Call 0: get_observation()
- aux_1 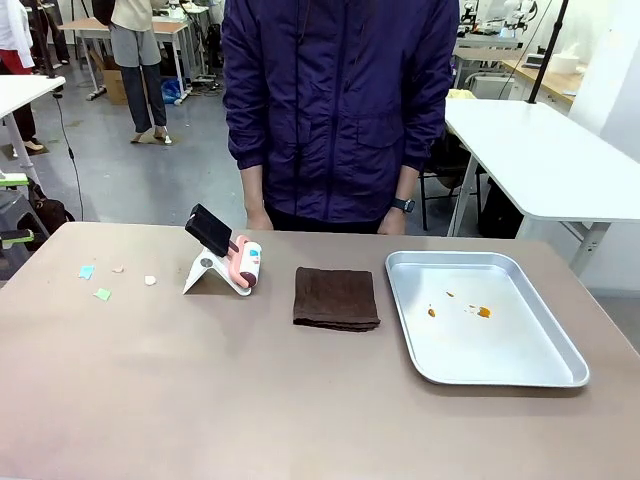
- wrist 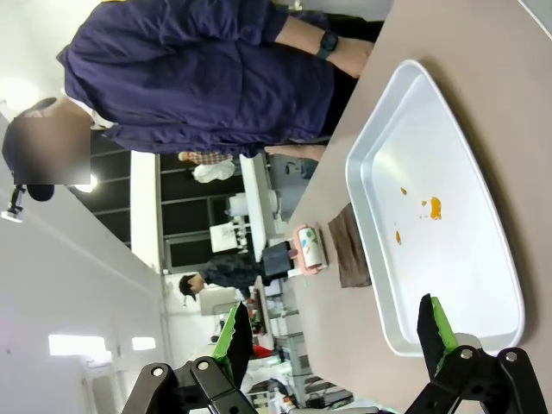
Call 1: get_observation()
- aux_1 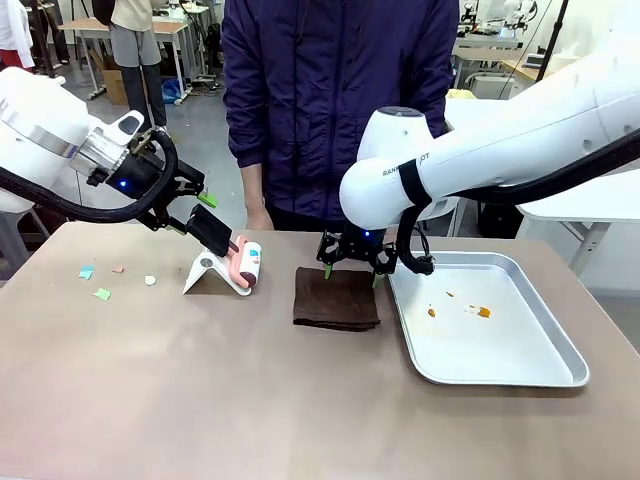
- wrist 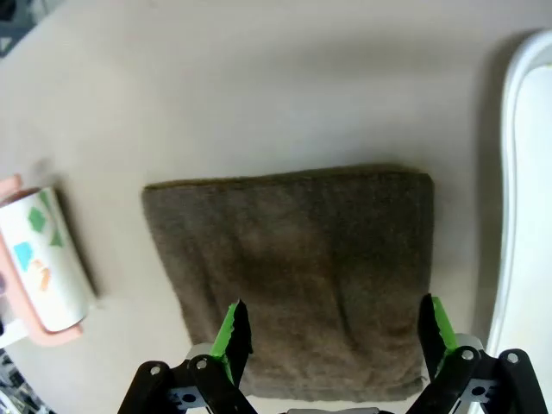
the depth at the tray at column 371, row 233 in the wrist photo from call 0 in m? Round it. 0.5m
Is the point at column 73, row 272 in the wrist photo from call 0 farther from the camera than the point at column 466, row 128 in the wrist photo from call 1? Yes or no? yes
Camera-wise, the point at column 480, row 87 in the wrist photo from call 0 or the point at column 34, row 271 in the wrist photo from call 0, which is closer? the point at column 480, row 87 in the wrist photo from call 0
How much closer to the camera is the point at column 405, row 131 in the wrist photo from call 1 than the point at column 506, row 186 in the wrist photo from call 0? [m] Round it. 0.1m
